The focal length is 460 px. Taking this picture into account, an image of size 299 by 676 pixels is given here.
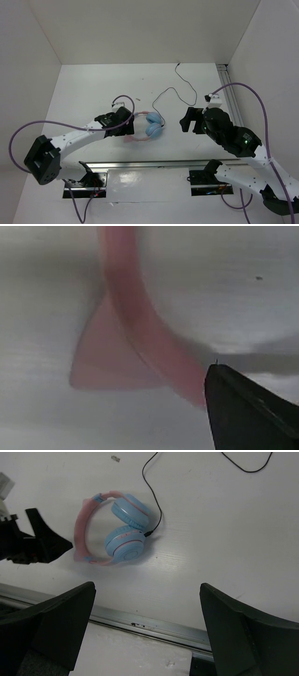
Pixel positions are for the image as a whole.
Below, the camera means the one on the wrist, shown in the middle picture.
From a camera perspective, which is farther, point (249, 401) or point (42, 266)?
point (42, 266)

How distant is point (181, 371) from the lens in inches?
8.36

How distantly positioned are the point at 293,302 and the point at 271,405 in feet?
0.419

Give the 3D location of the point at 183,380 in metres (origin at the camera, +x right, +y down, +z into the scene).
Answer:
(0.015, 0.020, 0.213)

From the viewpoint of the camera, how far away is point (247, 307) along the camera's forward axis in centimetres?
21.9

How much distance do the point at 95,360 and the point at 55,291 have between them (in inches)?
1.51

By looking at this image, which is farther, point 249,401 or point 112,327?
point 112,327

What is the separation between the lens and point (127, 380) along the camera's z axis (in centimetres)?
22.1

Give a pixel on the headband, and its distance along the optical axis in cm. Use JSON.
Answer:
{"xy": [121, 246], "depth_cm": 19.4}

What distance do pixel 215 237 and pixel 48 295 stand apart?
7.8 cm

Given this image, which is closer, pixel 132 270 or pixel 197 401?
pixel 132 270

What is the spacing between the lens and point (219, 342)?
22.3 centimetres

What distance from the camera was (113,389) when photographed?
0.728 feet

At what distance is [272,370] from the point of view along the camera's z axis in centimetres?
23.3

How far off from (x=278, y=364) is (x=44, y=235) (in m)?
0.128

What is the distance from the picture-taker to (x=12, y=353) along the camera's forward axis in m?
0.206

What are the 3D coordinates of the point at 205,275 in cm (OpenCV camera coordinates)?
(2.5, -2.8, 21.0)

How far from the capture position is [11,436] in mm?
221
